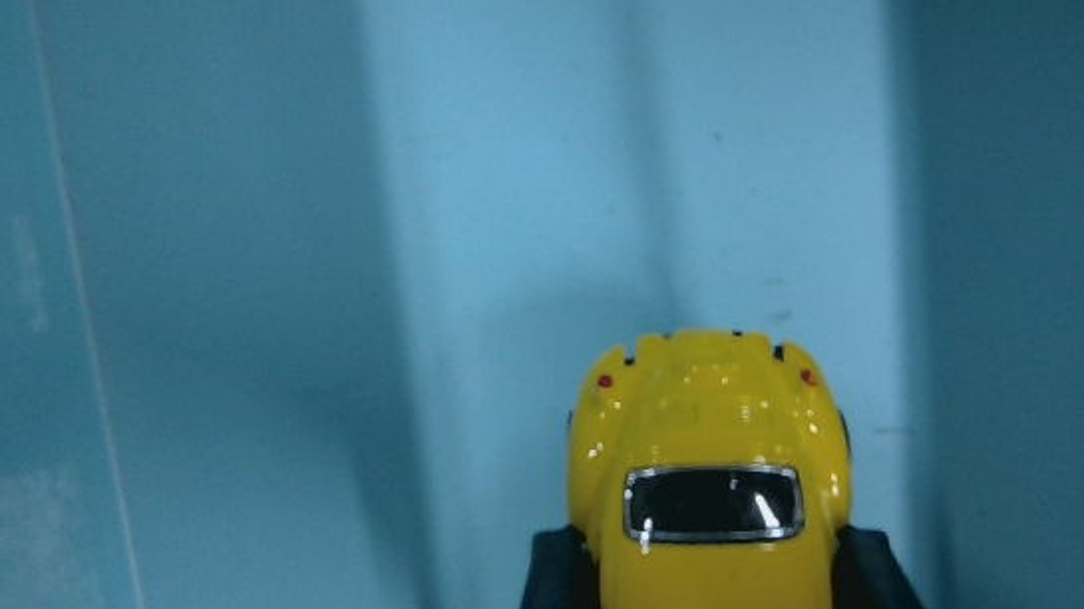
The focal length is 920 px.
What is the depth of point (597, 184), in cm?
17.9
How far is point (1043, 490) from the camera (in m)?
0.196
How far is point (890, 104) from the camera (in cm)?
18.1
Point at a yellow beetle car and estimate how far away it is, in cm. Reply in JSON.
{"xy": [709, 438], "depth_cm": 14.2}
